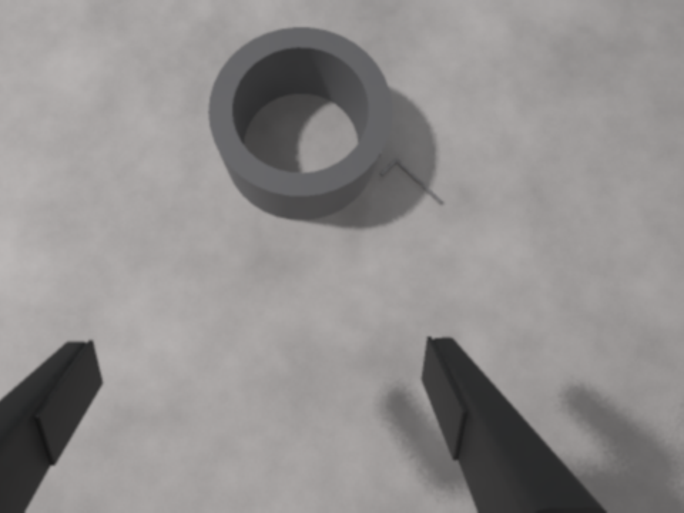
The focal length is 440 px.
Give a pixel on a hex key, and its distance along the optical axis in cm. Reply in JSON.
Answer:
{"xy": [413, 177], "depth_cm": 28.9}

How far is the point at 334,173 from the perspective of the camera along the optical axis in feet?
0.777

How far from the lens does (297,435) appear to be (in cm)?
25.5

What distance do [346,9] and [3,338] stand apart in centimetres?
31.4

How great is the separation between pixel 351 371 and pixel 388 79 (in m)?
0.196

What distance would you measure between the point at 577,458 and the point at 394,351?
12.0 cm

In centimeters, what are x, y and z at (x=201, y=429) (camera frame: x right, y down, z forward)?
(-8.3, 10.2, 25.1)

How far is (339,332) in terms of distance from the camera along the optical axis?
0.881ft

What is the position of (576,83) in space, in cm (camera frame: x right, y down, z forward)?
(15.8, -11.7, 31.5)

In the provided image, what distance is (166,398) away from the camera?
25.2 cm

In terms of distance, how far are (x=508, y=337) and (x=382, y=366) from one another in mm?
79

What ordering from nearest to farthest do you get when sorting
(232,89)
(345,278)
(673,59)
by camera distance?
(232,89)
(345,278)
(673,59)

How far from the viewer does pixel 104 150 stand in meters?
0.277

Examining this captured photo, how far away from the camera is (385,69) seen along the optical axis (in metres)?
0.305

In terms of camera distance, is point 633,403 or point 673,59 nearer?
point 633,403

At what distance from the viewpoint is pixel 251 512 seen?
24.5 cm

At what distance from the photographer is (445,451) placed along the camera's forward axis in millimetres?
261
